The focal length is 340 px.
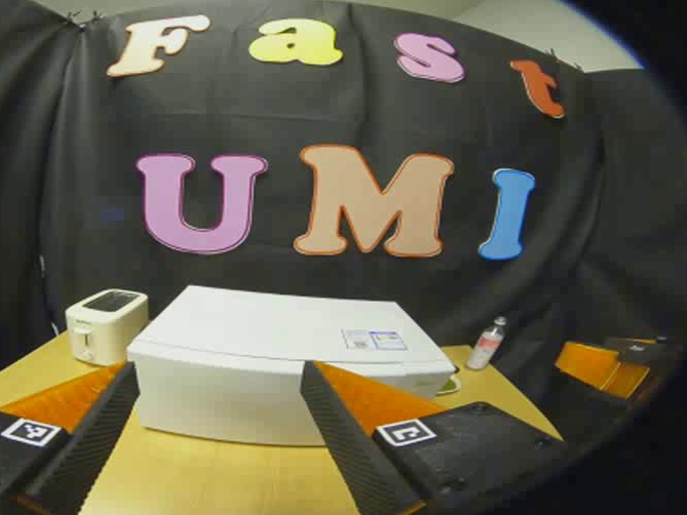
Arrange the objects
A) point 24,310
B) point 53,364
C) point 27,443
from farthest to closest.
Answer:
point 24,310, point 53,364, point 27,443

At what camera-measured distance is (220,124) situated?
63.3 centimetres

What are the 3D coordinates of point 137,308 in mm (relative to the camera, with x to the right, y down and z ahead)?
(-435, 134, 597)

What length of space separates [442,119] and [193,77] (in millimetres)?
591

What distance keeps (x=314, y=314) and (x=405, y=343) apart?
0.499 ft

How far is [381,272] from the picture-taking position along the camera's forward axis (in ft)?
2.506

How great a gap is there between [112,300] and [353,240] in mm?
569

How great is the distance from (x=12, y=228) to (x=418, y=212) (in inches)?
38.06

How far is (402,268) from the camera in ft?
2.528

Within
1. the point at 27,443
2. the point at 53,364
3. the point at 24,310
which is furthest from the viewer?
the point at 24,310

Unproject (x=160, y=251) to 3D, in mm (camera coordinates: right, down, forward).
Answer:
(-419, -12, 672)

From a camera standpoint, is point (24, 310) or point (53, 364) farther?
point (24, 310)

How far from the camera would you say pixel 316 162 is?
67.8 cm

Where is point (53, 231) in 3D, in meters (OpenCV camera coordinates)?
(-0.704, -0.070, 0.574)

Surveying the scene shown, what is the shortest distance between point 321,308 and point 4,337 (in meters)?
0.787

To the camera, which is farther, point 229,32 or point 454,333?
point 454,333

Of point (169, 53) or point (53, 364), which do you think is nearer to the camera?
point (53, 364)

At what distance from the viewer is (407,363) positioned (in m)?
0.377

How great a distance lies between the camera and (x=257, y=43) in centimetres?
60.7

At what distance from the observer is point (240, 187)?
666mm

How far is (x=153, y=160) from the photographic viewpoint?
0.620 meters

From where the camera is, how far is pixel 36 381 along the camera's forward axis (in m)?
0.377

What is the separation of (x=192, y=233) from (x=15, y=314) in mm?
550
